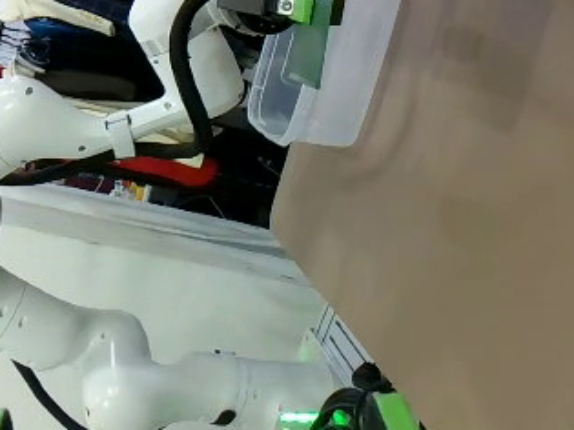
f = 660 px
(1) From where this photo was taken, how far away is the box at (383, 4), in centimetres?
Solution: Roughly 78.6 cm.
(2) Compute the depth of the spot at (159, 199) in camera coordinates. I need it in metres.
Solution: About 2.585 m.
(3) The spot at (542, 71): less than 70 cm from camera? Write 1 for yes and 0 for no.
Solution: 1
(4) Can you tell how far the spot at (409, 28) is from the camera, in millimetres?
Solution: 776 mm, roughly.
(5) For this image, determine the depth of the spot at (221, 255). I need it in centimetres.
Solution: The camera is 210.5 cm from the spot at (221, 255).
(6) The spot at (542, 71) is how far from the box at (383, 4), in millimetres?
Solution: I'd say 302 mm.
